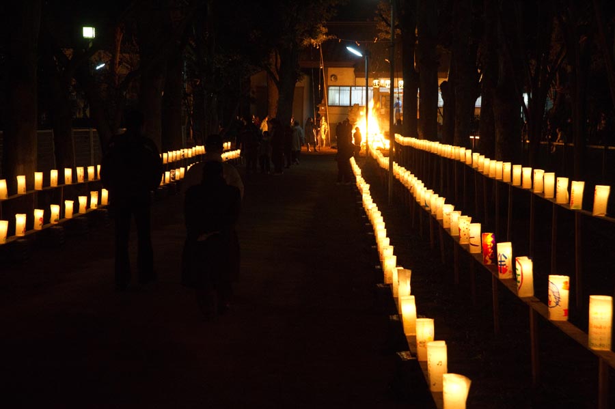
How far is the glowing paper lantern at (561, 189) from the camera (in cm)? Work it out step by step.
Endpoints: (562, 177), (562, 204)
Real size ≈ 30.9 cm
Size in the image = 204 - 177 = 27 px
Focal length ≈ 940 px
Distance = focal length × real size / size in the image = 940 × 30.9 / 27 = 1075.8 cm
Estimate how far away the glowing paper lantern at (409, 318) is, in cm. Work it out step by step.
Endpoints: (407, 295), (410, 336)
Real size ≈ 31.2 cm
Size in the image = √((410 - 407)² + (336 - 295)²) = 41 px
Distance = focal length × real size / size in the image = 940 × 31.2 / 41 = 715.3 cm
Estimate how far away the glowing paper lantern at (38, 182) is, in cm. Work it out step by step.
Endpoints: (38, 171), (38, 190)
Real size ≈ 29.9 cm
Size in the image = 190 - 171 = 19 px
Distance = focal length × real size / size in the image = 940 × 29.9 / 19 = 1479.3 cm
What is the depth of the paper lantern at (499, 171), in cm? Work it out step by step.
Endpoints: (499, 161), (498, 179)
Real size ≈ 28.1 cm
Size in the image = √((499 - 498)² + (179 - 161)²) = 18 px
Distance = focal length × real size / size in the image = 940 × 28.1 / 18 = 1467.4 cm
